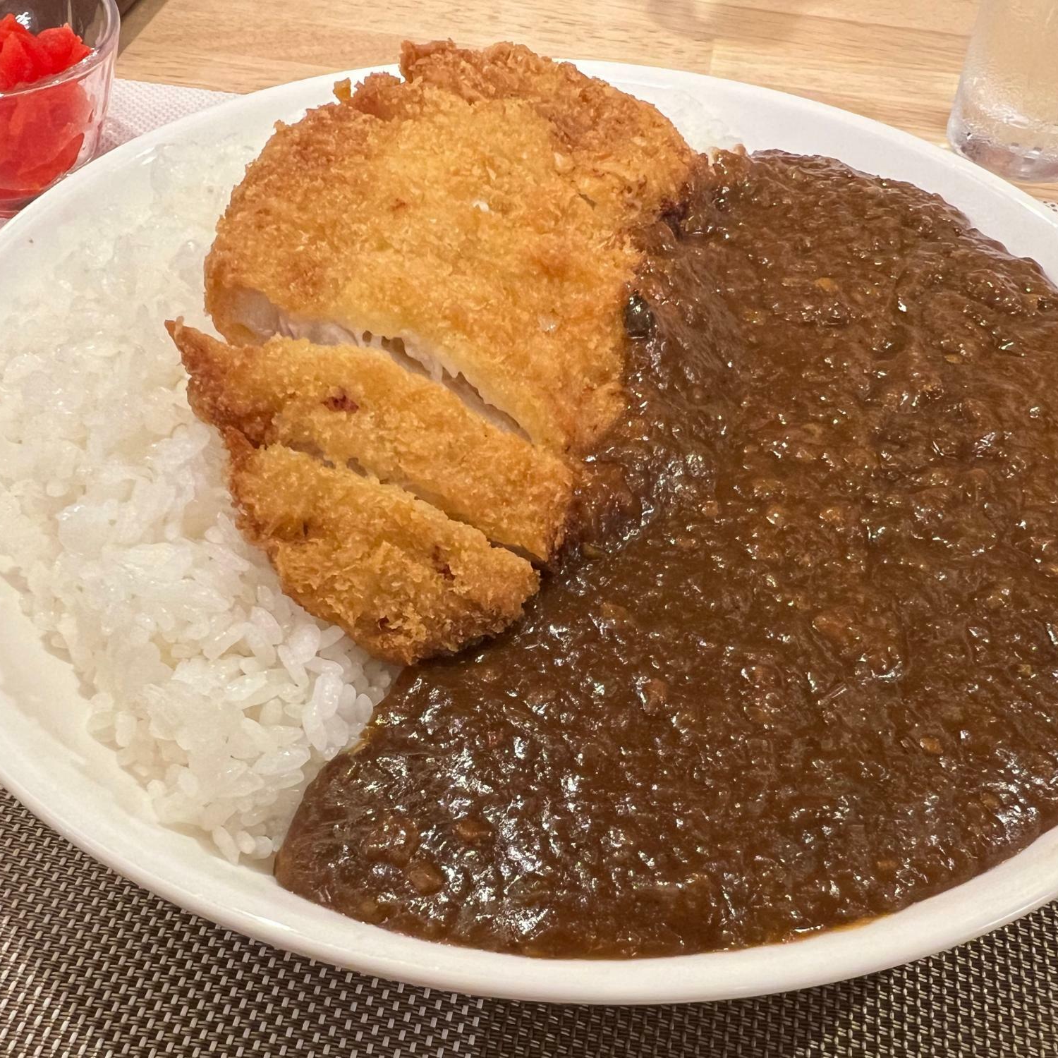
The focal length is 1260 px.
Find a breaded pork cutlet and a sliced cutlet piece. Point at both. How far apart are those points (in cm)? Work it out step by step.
Breaded pork cutlet: at (428, 331), depth ≈ 27.5 cm
Sliced cutlet piece: at (448, 242), depth ≈ 28.8 cm
Offset in the image plane ≈ 2.3 cm
Depth offset = 28.8 − 27.5 = 1.3 cm
Straight-line distance = √(offset in the image plane² + depth offset²) = √(2.3² + 1.3²) = 2.6 cm
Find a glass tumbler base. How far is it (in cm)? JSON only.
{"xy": [1018, 155], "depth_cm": 42.1}
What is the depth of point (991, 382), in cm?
29.8
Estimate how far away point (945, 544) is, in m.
0.269
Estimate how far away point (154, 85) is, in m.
0.434
